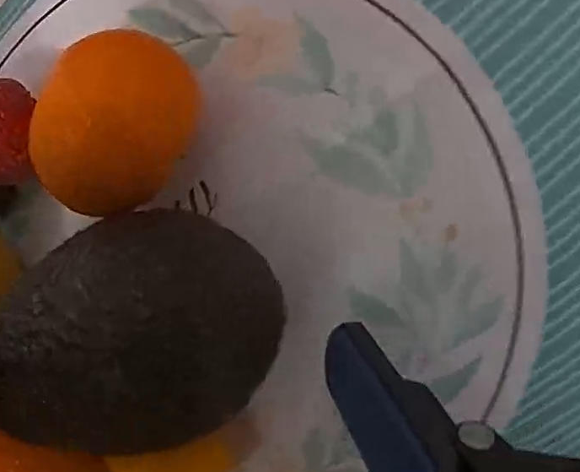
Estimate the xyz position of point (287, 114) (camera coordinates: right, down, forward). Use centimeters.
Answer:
(0.0, -3.1, 12.9)

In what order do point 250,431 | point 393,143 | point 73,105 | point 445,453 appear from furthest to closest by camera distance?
point 250,431 → point 393,143 → point 73,105 → point 445,453

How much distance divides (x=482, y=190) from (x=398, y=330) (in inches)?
1.60

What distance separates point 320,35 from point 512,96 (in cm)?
5.1

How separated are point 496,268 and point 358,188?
4.1 cm

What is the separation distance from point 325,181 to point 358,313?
0.115 feet

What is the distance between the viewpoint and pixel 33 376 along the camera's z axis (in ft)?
0.328

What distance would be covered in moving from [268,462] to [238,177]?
0.086 meters

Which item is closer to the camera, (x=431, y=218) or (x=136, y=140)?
(x=136, y=140)

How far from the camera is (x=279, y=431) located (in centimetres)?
14.5

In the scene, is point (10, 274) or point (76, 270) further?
point (10, 274)

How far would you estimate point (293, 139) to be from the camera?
13.0 centimetres

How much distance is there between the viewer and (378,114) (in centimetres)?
12.4

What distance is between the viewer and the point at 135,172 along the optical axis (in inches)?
4.24

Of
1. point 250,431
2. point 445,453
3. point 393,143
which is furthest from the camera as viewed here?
point 250,431

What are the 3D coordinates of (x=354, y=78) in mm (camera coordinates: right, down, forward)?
(17, -38, 124)

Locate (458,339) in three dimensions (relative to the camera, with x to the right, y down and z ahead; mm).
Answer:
(45, 27, 128)

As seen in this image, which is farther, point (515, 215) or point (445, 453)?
point (515, 215)

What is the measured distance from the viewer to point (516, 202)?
11.9cm

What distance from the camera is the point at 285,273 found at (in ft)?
0.448

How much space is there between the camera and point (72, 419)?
10.3 centimetres

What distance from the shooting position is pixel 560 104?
0.367ft
